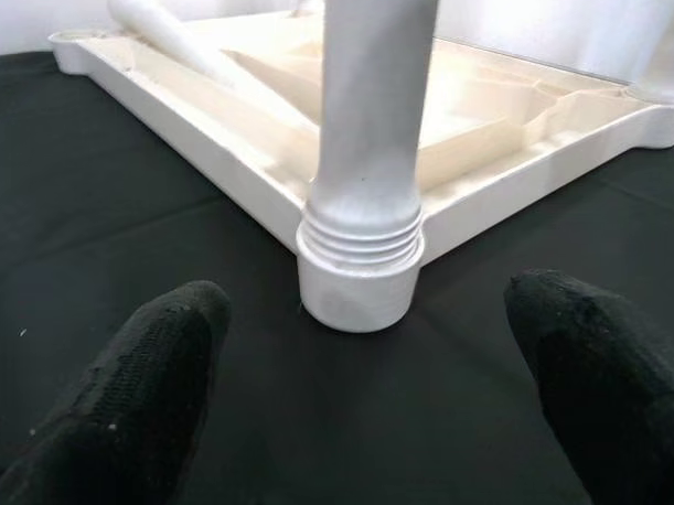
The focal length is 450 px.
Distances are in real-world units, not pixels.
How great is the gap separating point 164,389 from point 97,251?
192 mm

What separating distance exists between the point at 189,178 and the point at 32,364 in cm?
14.8

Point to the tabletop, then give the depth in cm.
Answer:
(168, 78), 38.9 cm

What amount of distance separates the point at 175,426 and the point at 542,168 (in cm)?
24.7

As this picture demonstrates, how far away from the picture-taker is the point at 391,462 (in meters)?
0.146

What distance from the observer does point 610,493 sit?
0.218 ft

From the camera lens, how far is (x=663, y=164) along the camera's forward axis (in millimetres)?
334

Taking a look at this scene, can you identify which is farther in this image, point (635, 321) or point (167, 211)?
point (167, 211)

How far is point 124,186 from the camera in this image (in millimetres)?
280

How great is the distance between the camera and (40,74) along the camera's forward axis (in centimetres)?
45.9

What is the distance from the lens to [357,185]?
0.151 m

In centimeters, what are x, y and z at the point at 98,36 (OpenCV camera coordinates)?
(-22.7, -20.6, 42.0)

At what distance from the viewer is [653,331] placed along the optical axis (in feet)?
0.216

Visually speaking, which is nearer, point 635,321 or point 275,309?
point 635,321

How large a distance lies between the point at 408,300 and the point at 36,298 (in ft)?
0.551

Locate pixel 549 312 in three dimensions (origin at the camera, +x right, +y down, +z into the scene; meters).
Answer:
(0.039, 0.011, 0.080)

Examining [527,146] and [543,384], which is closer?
[543,384]

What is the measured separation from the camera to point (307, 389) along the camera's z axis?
0.168 metres
